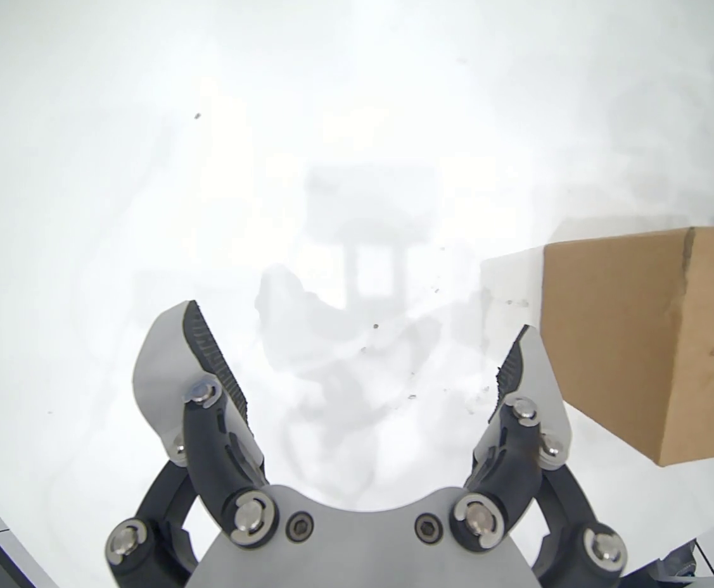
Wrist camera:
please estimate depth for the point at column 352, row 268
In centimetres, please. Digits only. 16.5
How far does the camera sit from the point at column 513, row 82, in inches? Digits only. 6.1
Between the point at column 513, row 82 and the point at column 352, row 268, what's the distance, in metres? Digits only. 0.125
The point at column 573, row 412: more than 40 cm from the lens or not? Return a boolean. False
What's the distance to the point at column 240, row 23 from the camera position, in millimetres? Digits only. 150
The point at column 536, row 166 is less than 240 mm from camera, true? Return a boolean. True
